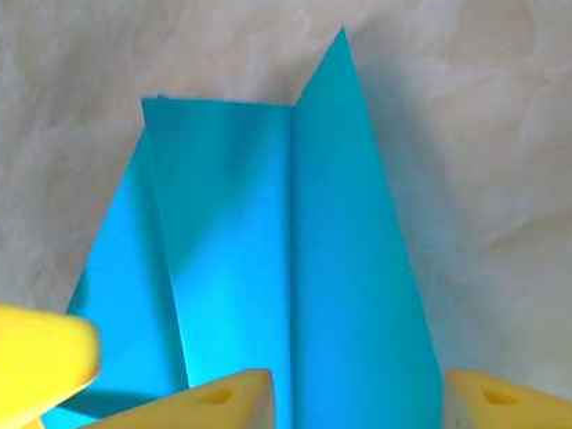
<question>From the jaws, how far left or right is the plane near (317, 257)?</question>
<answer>Estimate: 0.011 m to the left.</answer>
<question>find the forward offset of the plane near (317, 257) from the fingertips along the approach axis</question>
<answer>0.050 m ahead.</answer>
